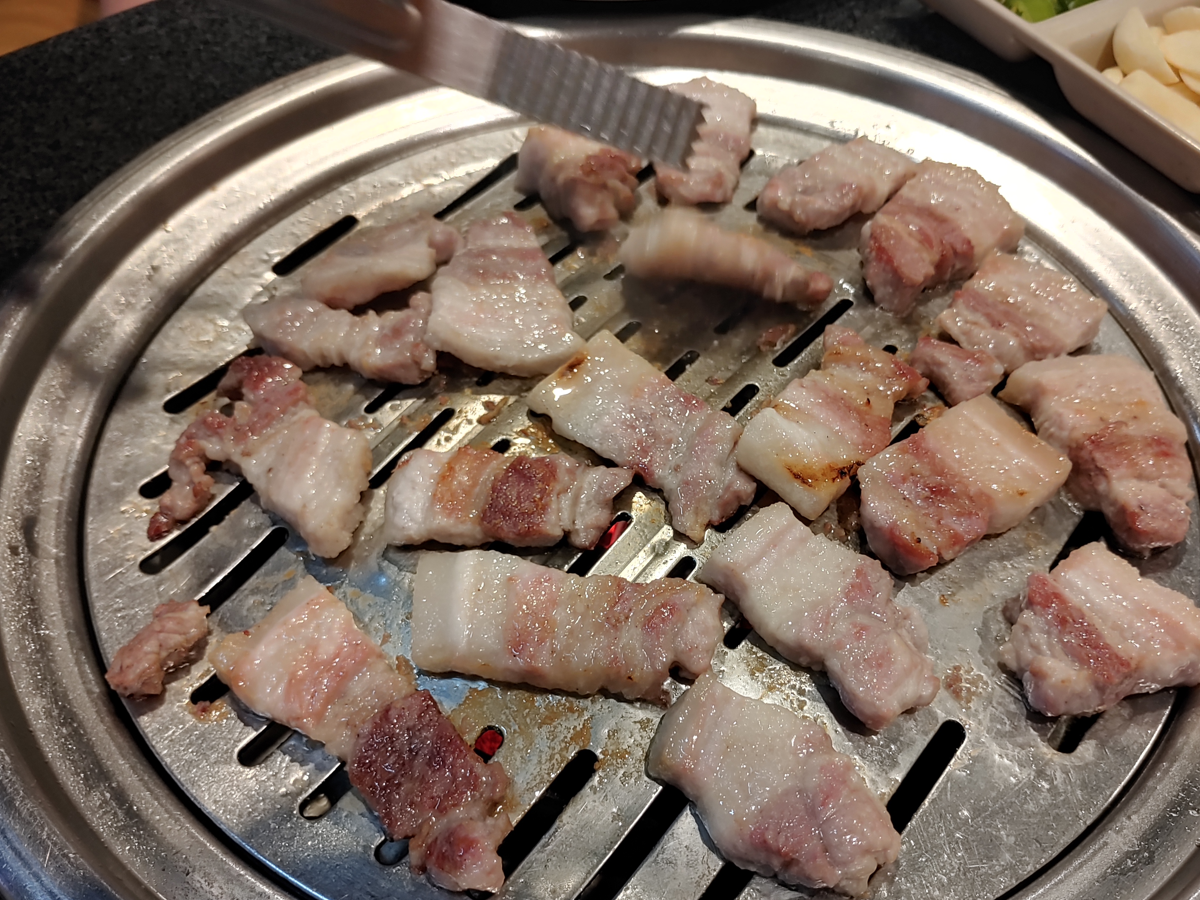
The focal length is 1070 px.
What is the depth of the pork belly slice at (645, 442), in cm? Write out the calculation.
Opposite edges: (566, 361), (743, 505)
Actual size ~ 5.8 cm
Size in pixels = sqrt((743 - 566)**2 + (505 - 361)**2) = 228 px
Depth = focal length * actual size / size in pixels = 1070 * 5.8 / 228 = 27.2 cm
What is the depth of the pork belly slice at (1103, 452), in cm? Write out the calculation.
Opposite edges: (1051, 358), (1182, 539)
Actual size ~ 6.0 cm
Size in pixels = sqrt((1182 - 1051)**2 + (539 - 358)**2) = 223 px
Depth = focal length * actual size / size in pixels = 1070 * 6.0 / 223 = 28.8 cm
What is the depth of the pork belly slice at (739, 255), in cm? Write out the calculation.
Opposite edges: (623, 244), (833, 283)
Actual size ~ 6.3 cm
Size in pixels = sqrt((833 - 623)**2 + (283 - 244)**2) = 214 px
Depth = focal length * actual size / size in pixels = 1070 * 6.3 / 214 = 31.5 cm
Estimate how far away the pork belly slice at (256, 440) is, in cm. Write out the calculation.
Opposite edges: (169, 455), (371, 455)
Actual size ~ 5.3 cm
Size in pixels = 371 - 169 = 202 px
Depth = focal length * actual size / size in pixels = 1070 * 5.3 / 202 = 28.1 cm
